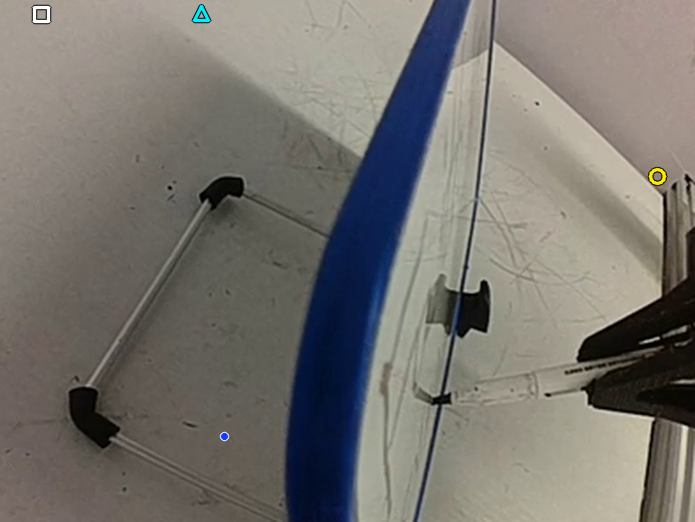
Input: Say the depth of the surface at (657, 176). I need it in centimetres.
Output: 67.9
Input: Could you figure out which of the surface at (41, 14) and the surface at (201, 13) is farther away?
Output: surface at (201, 13)
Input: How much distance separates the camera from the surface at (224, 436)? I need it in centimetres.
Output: 24.2
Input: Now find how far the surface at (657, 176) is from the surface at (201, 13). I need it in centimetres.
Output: 57.0
